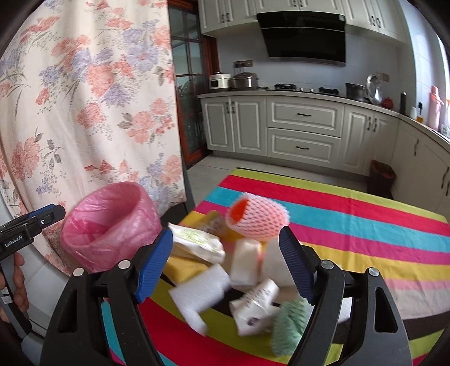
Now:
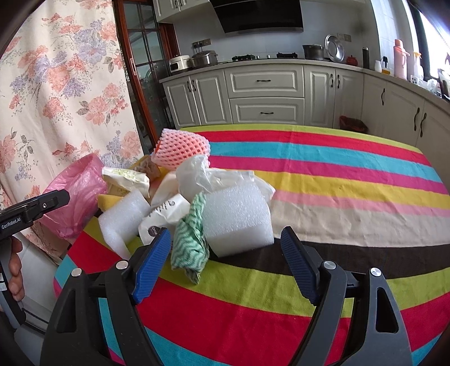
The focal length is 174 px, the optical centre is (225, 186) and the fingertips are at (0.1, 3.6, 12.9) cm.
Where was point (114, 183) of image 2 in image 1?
[184, 249]
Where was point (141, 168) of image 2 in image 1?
[212, 228]
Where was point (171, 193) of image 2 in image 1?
[255, 271]
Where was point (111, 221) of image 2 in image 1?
[191, 300]
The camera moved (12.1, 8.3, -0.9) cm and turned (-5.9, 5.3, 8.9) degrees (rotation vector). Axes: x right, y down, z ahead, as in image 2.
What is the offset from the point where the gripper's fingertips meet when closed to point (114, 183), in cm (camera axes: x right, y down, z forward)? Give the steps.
Match in image 1: (184, 249)
Lens distortion: too large to triangulate
Depth by eye ≈ 25.1 cm
Right of the camera ≈ -19.0 cm
Down from the camera ≈ -0.4 cm
Offset = (right, down, depth) - fingertips = (-19.0, -0.4, 25.1) - (0.1, 3.6, 12.9) = (-19.1, -4.0, 12.2) cm
If I closed now, would that point be between the fingertips? no
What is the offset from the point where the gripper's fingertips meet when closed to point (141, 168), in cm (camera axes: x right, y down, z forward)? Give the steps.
Match in image 1: (212, 228)
Lens distortion: too large to triangulate
Depth by eye ≈ 30.7 cm
Right of the camera ≈ -16.2 cm
Down from the camera ≈ -3.4 cm
Offset = (right, down, depth) - fingertips = (-16.2, -3.4, 30.7) - (0.1, 3.6, 12.9) = (-16.3, -7.0, 17.8) cm
If I closed now, would that point be between the fingertips? no
